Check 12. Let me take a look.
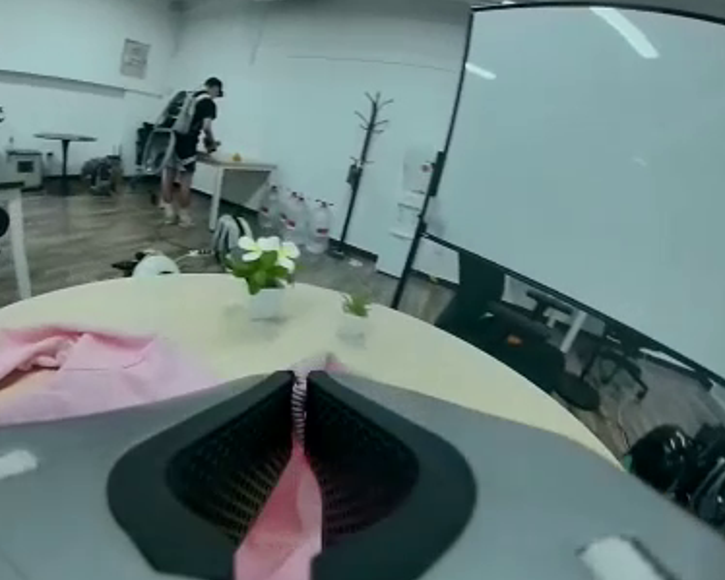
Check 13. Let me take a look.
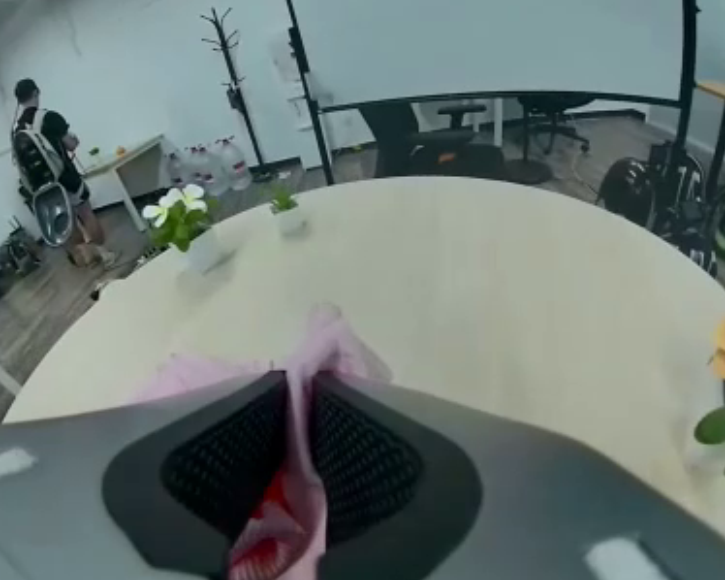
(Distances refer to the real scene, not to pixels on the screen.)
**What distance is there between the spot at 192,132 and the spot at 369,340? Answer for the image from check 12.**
~271.0 cm

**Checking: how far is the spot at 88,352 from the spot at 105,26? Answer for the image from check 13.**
The distance is about 378.6 cm.

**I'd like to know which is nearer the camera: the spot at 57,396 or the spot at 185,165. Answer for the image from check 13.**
I'd say the spot at 57,396.

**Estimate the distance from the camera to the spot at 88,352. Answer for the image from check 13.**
Somewhere near 33.9 cm.

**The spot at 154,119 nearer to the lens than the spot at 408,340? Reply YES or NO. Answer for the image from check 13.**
NO.

